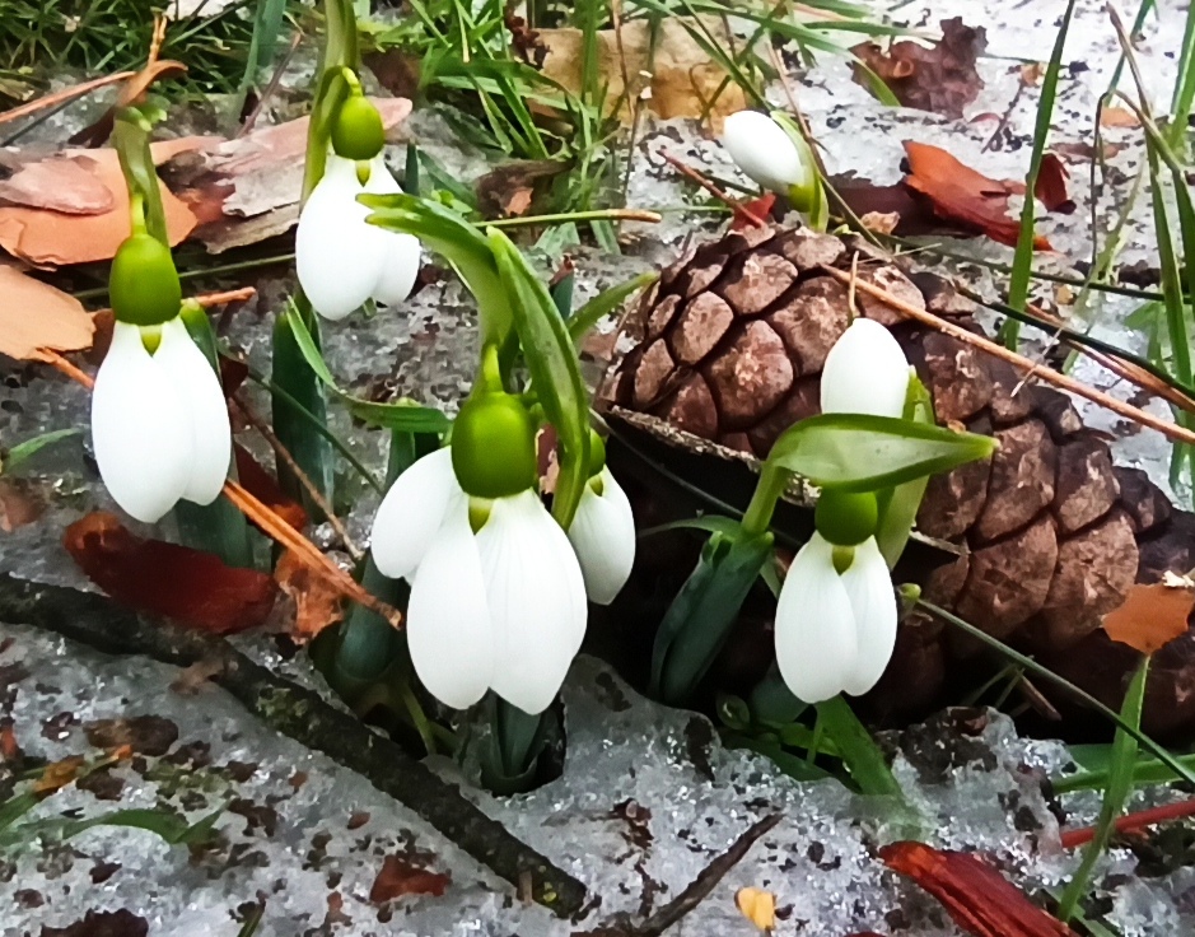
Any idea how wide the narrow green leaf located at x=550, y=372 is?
0.5 centimeters
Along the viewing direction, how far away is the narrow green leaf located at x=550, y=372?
18.7 centimeters
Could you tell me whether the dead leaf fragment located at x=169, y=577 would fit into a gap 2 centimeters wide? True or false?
True
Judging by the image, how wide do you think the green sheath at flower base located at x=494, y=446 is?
0.9 centimeters
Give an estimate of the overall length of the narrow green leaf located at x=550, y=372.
3.2 centimeters
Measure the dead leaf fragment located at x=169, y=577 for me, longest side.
3.0 centimeters
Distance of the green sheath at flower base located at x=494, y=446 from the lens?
18.3 centimeters
